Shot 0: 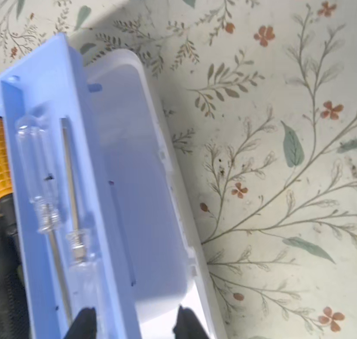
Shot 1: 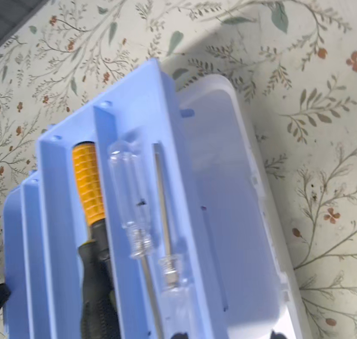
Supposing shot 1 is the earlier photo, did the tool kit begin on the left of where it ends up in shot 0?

no

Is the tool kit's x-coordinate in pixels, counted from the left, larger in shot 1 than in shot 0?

yes

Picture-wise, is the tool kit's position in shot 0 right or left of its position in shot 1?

left

